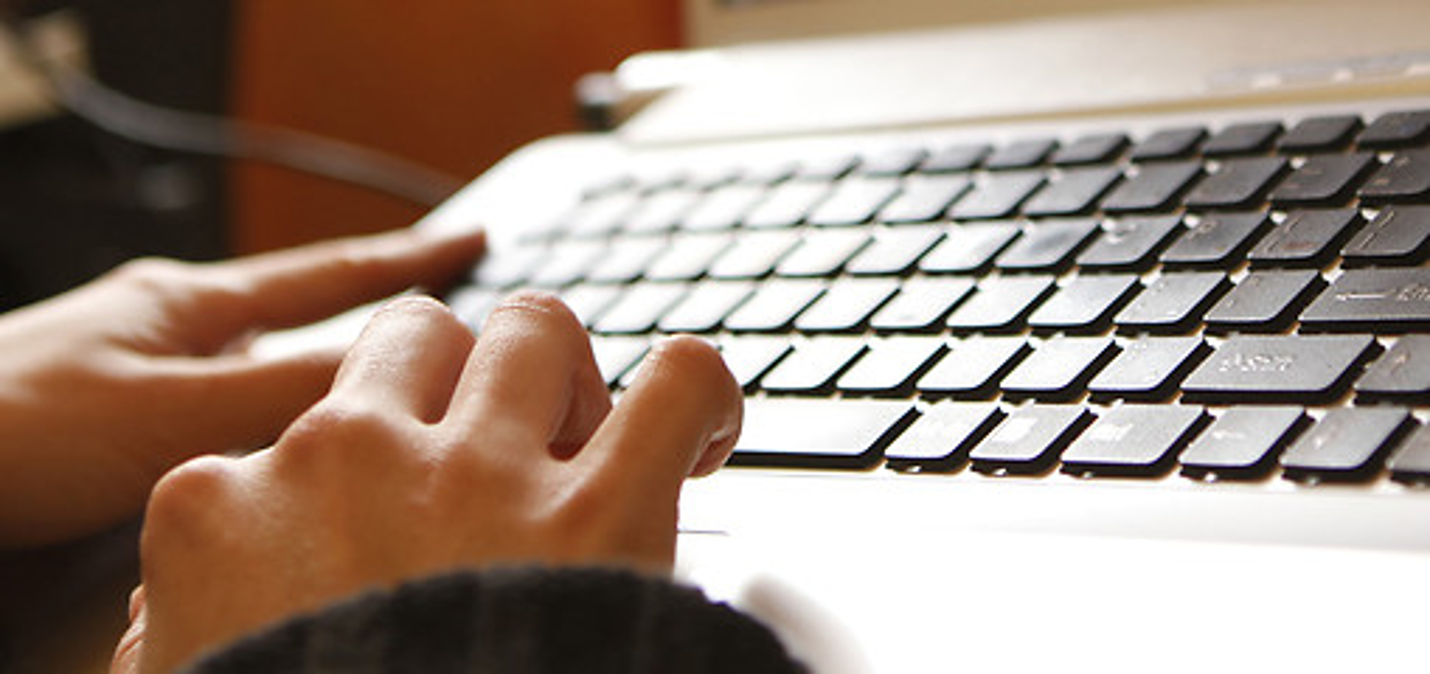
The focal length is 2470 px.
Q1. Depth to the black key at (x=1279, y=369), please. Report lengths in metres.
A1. 0.427 metres

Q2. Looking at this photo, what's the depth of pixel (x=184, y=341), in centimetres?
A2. 62.5 centimetres

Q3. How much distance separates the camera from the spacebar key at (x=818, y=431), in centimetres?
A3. 46.6 centimetres

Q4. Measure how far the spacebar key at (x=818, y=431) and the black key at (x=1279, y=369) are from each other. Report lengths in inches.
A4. 3.5 inches

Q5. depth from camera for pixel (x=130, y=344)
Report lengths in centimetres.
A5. 60.8 centimetres

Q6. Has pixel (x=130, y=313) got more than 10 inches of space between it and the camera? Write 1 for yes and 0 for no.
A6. 1

